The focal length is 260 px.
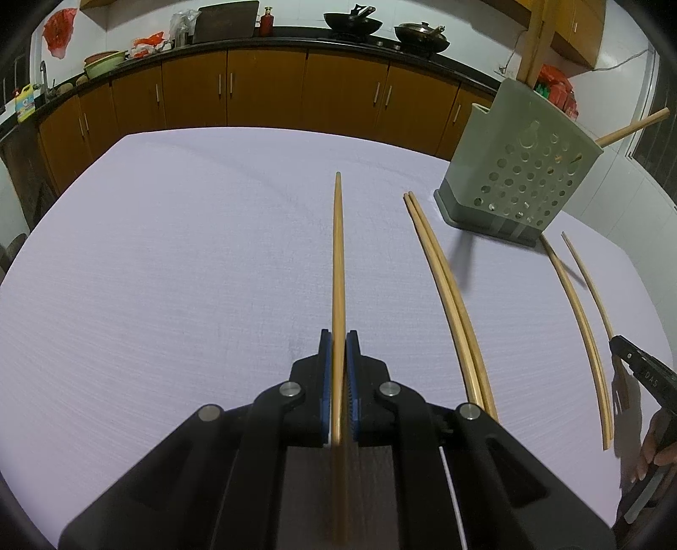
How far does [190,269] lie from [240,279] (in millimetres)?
36

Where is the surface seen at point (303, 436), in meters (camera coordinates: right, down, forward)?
(-0.010, 0.045, 0.063)

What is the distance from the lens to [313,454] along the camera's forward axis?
0.318 ft

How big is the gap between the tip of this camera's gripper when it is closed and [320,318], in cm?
1.9

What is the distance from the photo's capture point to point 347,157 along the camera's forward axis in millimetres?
269

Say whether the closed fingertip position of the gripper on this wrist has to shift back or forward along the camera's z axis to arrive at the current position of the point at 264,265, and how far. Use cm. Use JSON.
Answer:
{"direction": "forward", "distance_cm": 2.9}

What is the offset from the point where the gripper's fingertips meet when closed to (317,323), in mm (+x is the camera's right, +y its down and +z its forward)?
(-11, -9, 10)

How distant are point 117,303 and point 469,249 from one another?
27.1 centimetres

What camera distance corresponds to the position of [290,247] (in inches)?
6.77

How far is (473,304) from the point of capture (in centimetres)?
16.8

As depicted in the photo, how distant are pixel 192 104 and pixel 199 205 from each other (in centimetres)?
131.2

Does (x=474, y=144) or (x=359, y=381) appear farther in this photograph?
(x=474, y=144)

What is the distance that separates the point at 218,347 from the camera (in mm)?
122

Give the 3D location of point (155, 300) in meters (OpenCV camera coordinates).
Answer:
(-0.110, 0.014, 0.129)

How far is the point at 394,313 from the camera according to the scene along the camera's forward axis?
152 mm

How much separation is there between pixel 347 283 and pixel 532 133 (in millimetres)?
188

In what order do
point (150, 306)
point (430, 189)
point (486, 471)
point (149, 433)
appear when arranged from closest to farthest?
point (486, 471) → point (149, 433) → point (150, 306) → point (430, 189)

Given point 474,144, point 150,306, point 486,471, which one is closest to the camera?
point 486,471

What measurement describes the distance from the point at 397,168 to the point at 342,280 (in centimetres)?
18.4

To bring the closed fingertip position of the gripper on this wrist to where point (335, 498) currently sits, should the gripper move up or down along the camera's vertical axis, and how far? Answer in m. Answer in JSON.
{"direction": "down", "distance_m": 0.061}

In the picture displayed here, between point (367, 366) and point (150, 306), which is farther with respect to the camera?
point (150, 306)

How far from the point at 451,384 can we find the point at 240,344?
0.386 ft

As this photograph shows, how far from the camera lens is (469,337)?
144 mm

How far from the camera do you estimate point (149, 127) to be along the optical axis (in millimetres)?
1001

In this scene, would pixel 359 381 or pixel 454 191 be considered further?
pixel 454 191

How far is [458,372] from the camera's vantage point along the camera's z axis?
0.133 m

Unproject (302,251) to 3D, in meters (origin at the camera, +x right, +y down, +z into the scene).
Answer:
(-0.023, -0.017, 0.172)
